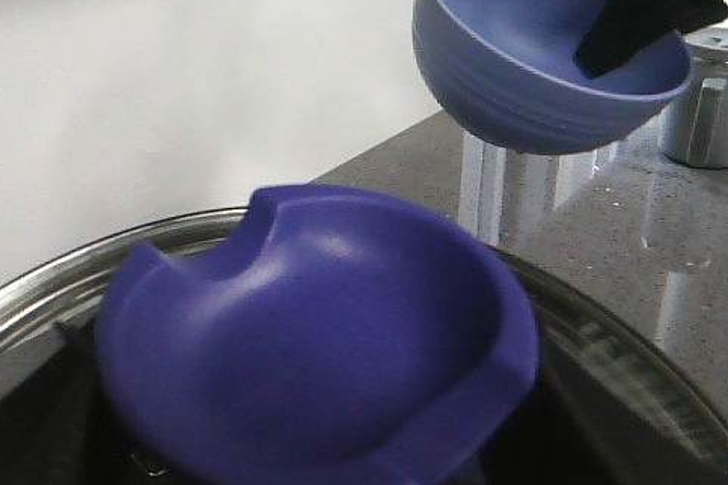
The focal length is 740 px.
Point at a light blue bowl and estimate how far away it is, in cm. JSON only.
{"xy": [507, 8], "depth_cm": 42.6}
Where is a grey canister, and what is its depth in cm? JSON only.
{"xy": [709, 128], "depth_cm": 72.0}
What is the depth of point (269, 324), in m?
0.097
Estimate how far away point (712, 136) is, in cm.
72.3
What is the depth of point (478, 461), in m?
0.087
